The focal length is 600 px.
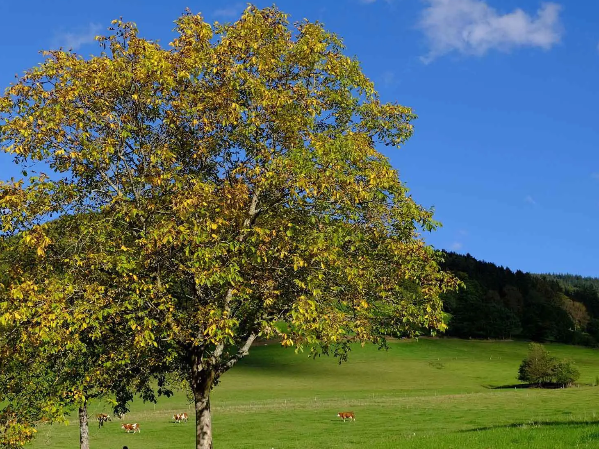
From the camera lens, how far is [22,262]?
20514 millimetres

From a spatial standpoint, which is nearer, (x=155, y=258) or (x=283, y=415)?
(x=155, y=258)

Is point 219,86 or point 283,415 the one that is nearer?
point 219,86

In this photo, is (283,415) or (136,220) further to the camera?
(283,415)

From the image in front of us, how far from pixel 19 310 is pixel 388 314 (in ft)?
42.4

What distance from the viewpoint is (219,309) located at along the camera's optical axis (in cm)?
2021

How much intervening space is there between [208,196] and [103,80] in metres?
5.68

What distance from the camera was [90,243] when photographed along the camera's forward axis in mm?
20037

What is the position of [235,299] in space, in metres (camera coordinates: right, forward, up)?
(-2.35, 22.19, -2.78)

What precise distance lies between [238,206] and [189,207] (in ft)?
7.66

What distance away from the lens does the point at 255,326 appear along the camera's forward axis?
22876 millimetres

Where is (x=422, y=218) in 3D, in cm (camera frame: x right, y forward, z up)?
(454, 2256, 22)

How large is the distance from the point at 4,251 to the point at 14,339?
3039 mm

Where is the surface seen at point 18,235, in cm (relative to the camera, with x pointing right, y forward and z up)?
(-944, 1979, -37)

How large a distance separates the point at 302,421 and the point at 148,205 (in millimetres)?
46016

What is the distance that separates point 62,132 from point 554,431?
21.0 metres

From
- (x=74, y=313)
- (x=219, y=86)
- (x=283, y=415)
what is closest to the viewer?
(x=74, y=313)

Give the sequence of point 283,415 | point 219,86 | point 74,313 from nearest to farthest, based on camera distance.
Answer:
point 74,313
point 219,86
point 283,415

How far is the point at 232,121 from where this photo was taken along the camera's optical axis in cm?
2093

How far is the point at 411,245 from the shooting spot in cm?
2271

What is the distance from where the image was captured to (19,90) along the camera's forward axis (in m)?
20.8

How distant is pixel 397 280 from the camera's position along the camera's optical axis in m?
23.4

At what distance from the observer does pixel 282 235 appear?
20556mm
